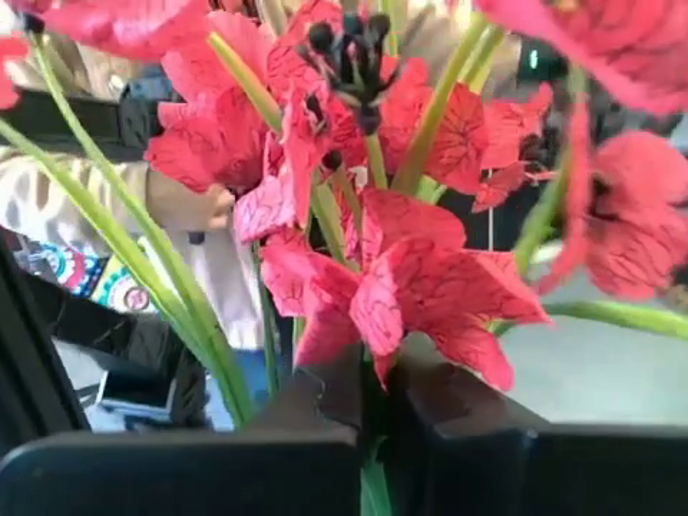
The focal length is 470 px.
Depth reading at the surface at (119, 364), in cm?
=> 37
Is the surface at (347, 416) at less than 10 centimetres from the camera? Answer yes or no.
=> yes
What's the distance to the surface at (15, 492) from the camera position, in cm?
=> 3
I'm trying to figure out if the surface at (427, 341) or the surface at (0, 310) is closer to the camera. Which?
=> surface at (427, 341)
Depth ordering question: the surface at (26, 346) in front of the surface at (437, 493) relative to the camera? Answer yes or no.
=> no
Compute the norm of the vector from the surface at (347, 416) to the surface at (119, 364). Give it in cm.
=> 37
